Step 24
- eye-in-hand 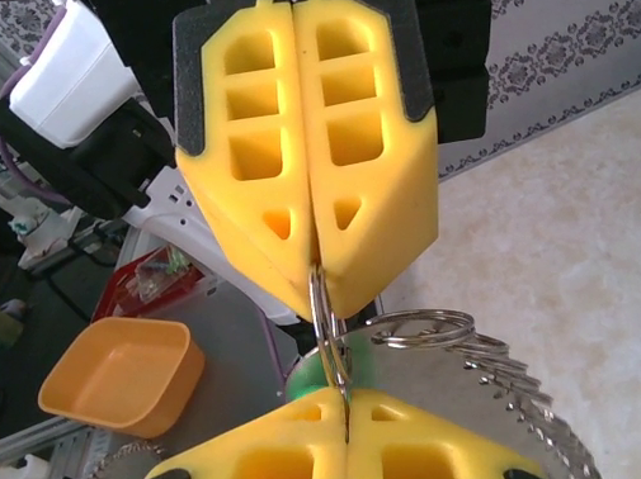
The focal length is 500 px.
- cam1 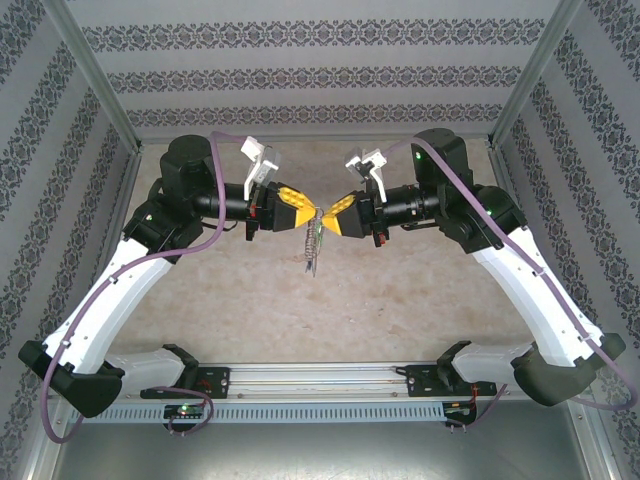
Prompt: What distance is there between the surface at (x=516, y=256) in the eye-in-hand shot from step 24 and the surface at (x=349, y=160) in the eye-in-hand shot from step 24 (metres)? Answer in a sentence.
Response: The straight-line distance between the surface at (x=516, y=256) in the eye-in-hand shot from step 24 and the surface at (x=349, y=160) in the eye-in-hand shot from step 24 is 0.561 m.

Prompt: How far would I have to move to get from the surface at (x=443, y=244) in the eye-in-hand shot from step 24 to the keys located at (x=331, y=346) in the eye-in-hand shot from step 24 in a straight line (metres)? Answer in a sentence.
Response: distance from the surface at (x=443, y=244) in the eye-in-hand shot from step 24 to the keys located at (x=331, y=346) in the eye-in-hand shot from step 24 is roughly 0.617 m

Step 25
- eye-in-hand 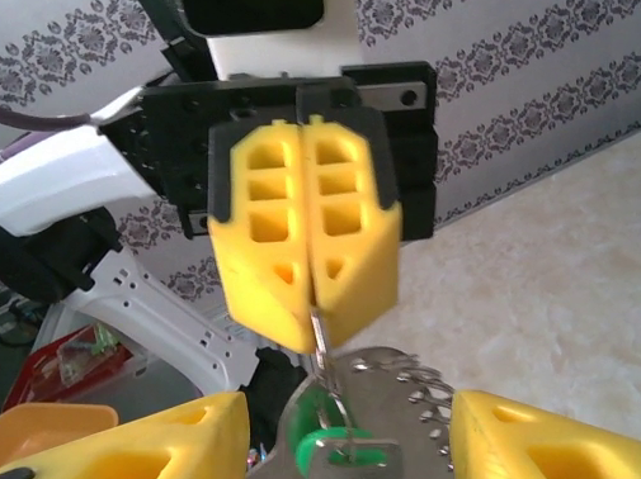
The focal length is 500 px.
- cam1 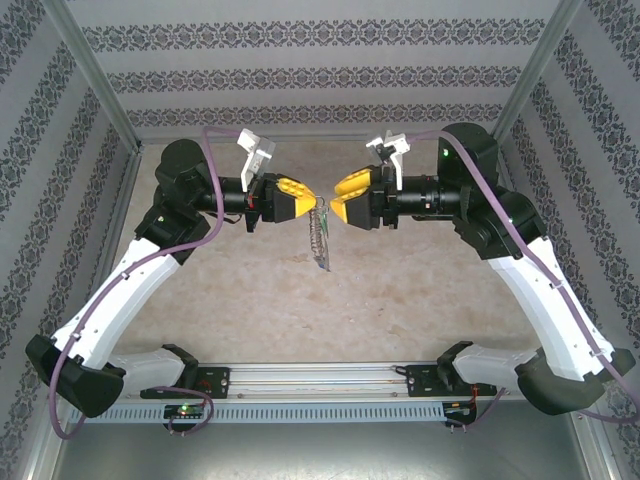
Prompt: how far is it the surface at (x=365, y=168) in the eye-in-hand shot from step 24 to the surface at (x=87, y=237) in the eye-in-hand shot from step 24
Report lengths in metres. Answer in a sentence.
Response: From the surface at (x=365, y=168) in the eye-in-hand shot from step 24 to the surface at (x=87, y=237) in the eye-in-hand shot from step 24 it is 1.367 m.

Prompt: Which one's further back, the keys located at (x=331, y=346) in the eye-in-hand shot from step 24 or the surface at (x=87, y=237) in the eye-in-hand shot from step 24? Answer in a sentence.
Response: Between the surface at (x=87, y=237) in the eye-in-hand shot from step 24 and the keys located at (x=331, y=346) in the eye-in-hand shot from step 24, the one that lies farther from the camera is the surface at (x=87, y=237) in the eye-in-hand shot from step 24.

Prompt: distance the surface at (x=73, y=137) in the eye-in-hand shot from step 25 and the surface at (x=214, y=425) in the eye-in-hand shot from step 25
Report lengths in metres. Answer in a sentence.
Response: Taking depth into account, the surface at (x=73, y=137) in the eye-in-hand shot from step 25 and the surface at (x=214, y=425) in the eye-in-hand shot from step 25 are 0.338 m apart.

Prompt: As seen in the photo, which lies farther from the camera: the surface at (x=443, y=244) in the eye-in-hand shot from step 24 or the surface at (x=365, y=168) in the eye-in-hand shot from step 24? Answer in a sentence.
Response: As for the surface at (x=443, y=244) in the eye-in-hand shot from step 24 and the surface at (x=365, y=168) in the eye-in-hand shot from step 24, the farther away is the surface at (x=443, y=244) in the eye-in-hand shot from step 24.

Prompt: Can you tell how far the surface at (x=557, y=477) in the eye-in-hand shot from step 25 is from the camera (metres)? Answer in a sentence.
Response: The photo places the surface at (x=557, y=477) in the eye-in-hand shot from step 25 at a depth of 0.072 m.

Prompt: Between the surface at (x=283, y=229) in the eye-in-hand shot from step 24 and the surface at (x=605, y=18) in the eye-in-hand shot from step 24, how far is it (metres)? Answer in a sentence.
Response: The direct distance between the surface at (x=605, y=18) in the eye-in-hand shot from step 24 and the surface at (x=283, y=229) in the eye-in-hand shot from step 24 works out to 0.784 m.

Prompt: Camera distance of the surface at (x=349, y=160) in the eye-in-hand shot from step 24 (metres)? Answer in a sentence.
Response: The range from the camera to the surface at (x=349, y=160) in the eye-in-hand shot from step 24 is 0.102 m.

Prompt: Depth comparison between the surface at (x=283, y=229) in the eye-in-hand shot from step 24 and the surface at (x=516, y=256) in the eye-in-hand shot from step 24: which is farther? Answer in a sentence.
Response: Of the surface at (x=283, y=229) in the eye-in-hand shot from step 24 and the surface at (x=516, y=256) in the eye-in-hand shot from step 24, the more remote from the camera is the surface at (x=516, y=256) in the eye-in-hand shot from step 24.

